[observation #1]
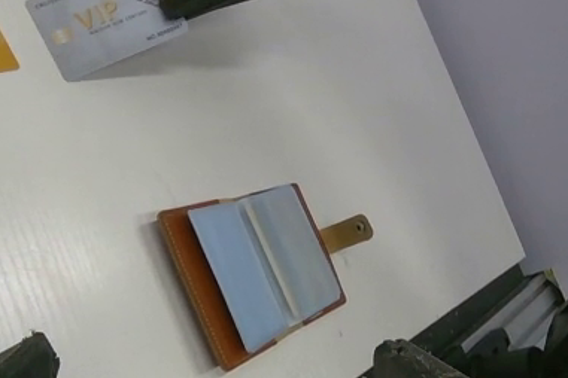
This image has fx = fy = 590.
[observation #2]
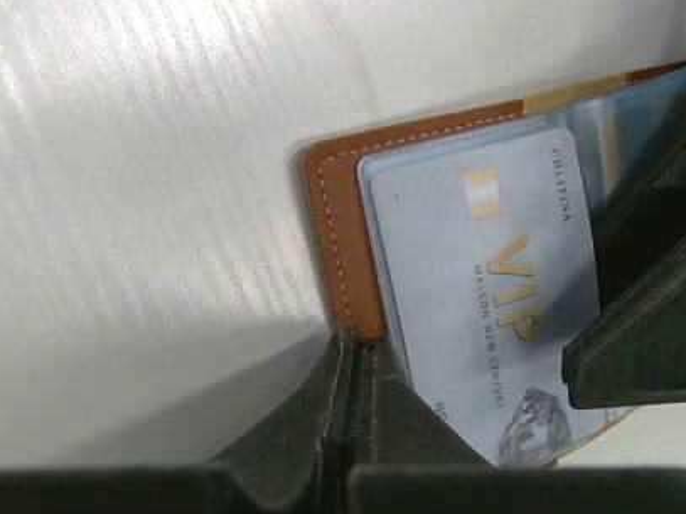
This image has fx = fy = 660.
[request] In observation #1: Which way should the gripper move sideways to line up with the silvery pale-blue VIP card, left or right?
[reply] left
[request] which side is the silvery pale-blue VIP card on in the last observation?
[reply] right
